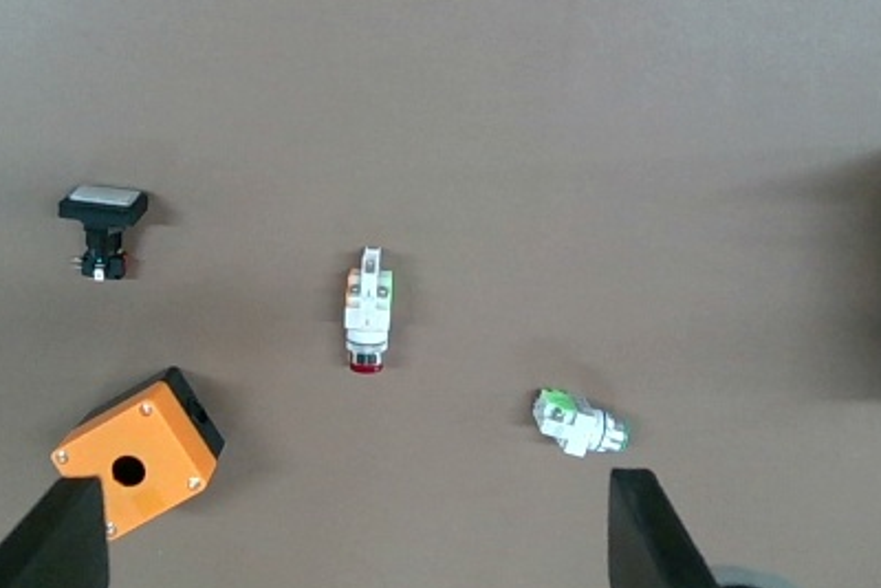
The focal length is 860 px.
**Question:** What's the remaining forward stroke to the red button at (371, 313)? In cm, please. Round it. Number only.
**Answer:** 39

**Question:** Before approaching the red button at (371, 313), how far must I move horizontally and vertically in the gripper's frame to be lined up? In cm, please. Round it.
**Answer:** 2 to the left / 7 down

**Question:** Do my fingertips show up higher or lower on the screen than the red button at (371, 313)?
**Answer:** lower

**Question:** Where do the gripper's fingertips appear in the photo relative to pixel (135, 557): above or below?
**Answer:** above

